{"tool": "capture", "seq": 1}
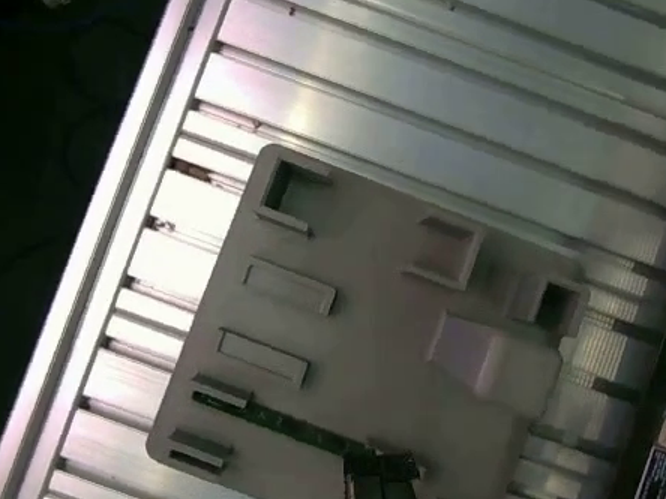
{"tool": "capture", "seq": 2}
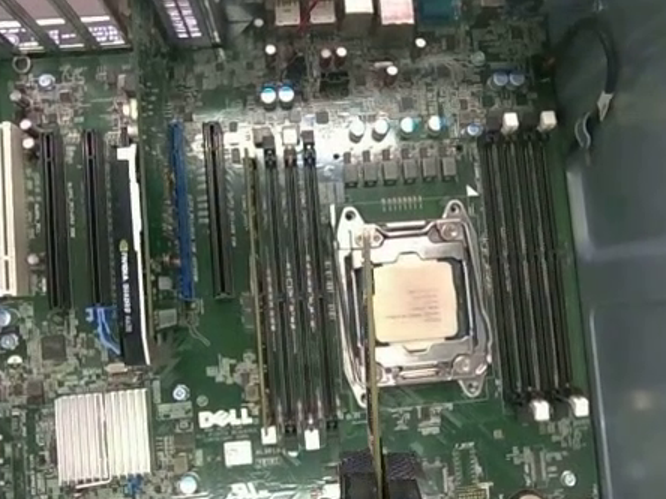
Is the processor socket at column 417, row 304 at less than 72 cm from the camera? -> Yes
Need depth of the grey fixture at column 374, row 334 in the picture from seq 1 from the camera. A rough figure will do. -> Approximately 37 cm
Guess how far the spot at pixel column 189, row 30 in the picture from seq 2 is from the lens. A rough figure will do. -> Approximately 30 cm
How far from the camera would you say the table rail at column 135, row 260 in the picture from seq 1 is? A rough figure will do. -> Approximately 37 cm
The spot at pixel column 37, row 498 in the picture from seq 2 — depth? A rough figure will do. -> Approximately 29 cm
